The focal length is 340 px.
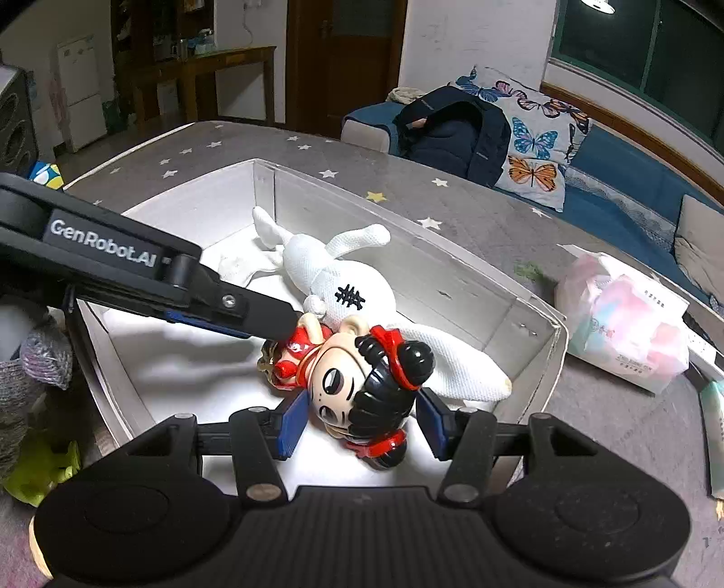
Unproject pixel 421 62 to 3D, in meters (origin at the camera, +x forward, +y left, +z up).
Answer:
(1.488, -0.334, 1.414)

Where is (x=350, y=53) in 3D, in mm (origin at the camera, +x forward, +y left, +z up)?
(1790, 78, 1777)

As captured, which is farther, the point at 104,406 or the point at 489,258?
the point at 489,258

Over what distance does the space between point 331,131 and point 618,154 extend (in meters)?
1.981

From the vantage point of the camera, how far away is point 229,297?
12.7 cm

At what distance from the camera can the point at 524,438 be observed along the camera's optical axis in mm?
84

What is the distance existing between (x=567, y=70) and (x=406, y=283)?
2.222 m

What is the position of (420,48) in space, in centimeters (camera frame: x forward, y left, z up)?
(143.1, -32.7, 148.3)

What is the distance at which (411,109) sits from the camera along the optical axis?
965mm

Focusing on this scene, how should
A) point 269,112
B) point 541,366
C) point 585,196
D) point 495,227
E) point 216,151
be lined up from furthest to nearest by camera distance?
1. point 269,112
2. point 585,196
3. point 216,151
4. point 495,227
5. point 541,366

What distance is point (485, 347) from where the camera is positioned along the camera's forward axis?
0.207m

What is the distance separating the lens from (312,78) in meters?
2.001

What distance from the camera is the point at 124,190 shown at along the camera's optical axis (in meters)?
0.376

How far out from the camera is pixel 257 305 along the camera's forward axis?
141 millimetres

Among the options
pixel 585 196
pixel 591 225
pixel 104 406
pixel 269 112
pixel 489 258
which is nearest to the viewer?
pixel 104 406

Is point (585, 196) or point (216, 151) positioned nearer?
point (216, 151)

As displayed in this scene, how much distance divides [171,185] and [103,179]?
188 millimetres

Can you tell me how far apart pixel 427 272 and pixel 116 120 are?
4662mm

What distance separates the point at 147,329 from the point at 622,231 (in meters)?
1.644

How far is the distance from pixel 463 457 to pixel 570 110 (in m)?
1.640

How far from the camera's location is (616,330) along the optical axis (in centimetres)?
19.5

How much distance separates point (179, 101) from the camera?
113.52 inches

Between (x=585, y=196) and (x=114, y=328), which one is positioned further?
(x=585, y=196)
